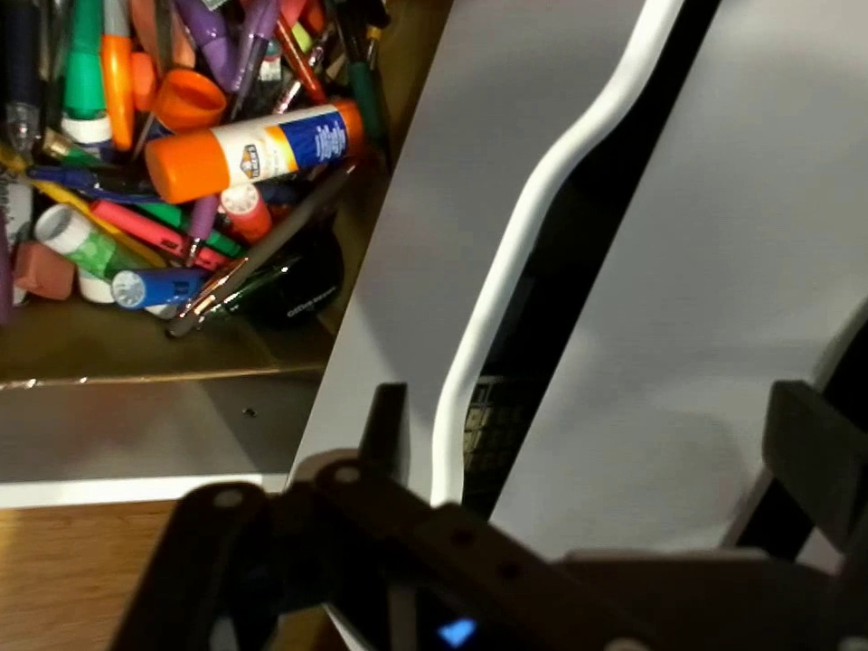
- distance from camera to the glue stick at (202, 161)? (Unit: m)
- ~0.283 m
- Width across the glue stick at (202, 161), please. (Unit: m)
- ~0.026 m
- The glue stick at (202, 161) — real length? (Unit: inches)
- ~3.9 in
